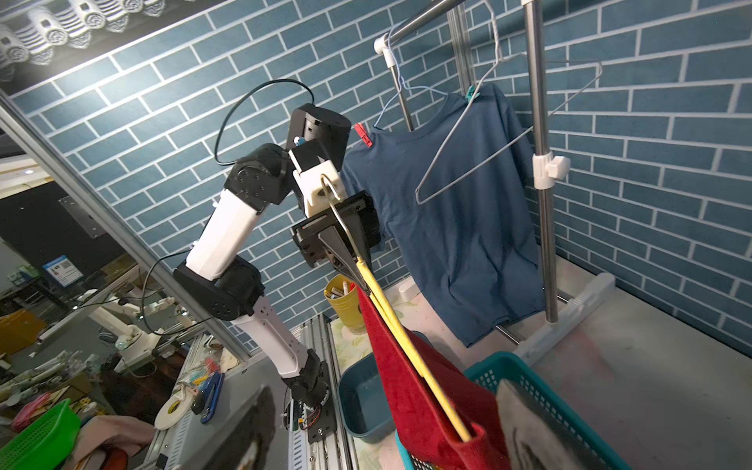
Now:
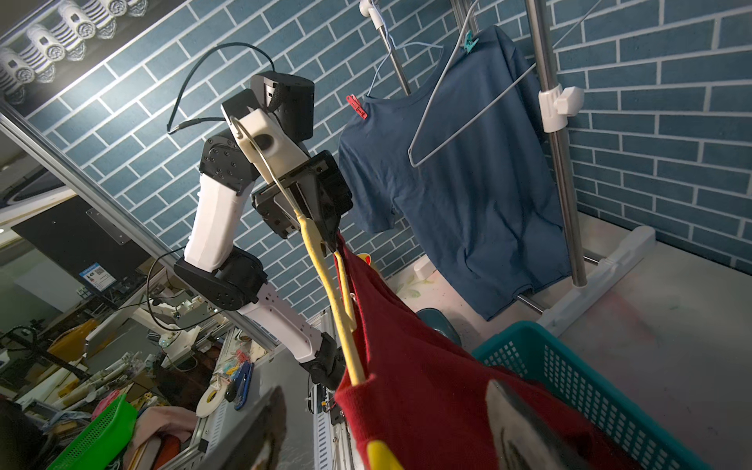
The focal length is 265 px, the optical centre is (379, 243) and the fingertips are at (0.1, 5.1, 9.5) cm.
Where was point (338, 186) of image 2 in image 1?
[371, 223]
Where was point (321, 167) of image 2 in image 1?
[360, 205]
